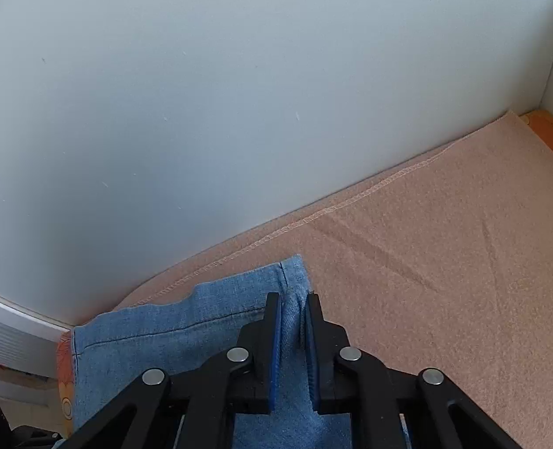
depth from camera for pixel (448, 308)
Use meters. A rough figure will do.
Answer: 0.11 meters
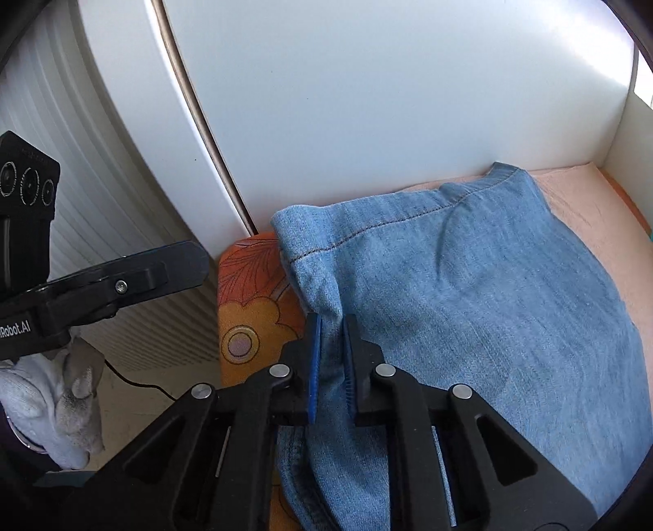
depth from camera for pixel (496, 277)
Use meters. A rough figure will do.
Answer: 0.12 meters
